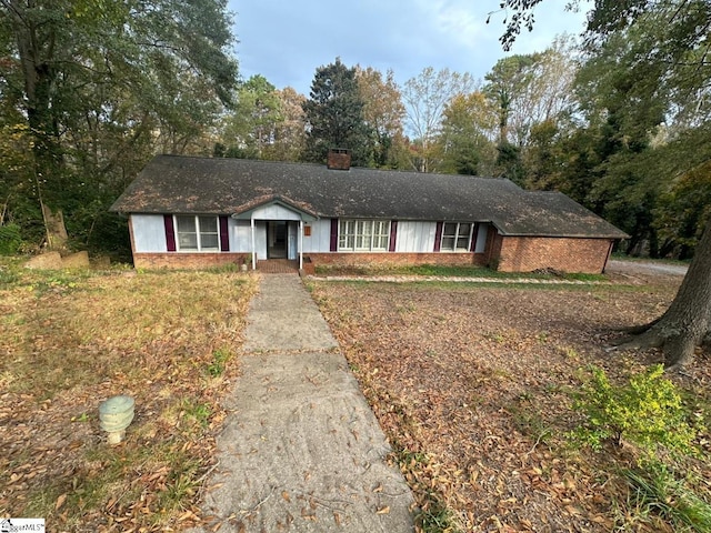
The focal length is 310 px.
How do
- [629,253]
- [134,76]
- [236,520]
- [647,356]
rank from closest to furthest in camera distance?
[236,520], [647,356], [134,76], [629,253]

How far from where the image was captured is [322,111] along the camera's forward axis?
27.8 metres

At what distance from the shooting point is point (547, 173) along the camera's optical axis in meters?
24.7

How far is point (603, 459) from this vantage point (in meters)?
3.38

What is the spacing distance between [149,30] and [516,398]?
16277 millimetres

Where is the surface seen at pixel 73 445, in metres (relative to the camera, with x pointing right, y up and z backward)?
(-2.94, -1.87, -3.21)

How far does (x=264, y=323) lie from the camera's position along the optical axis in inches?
262

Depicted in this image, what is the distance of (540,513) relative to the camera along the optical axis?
2754mm

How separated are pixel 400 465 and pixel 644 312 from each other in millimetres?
9555

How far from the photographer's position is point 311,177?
52.0 ft

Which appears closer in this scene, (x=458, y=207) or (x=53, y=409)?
(x=53, y=409)

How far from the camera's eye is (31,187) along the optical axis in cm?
1158

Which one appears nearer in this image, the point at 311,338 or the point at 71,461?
the point at 71,461

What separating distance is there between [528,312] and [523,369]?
12.2 ft

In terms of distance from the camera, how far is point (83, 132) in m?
15.3

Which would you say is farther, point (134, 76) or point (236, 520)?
point (134, 76)

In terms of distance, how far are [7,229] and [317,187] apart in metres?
11.1

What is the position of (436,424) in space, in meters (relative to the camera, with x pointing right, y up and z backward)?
(1.00, -1.97, -3.83)

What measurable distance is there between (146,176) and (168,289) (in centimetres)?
725

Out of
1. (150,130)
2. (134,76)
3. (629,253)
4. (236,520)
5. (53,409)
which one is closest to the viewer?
(236,520)

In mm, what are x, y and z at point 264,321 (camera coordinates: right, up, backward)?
(-1997, -1213, -6781)

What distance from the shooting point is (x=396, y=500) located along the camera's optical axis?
2826mm

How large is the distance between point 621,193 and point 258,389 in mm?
22180
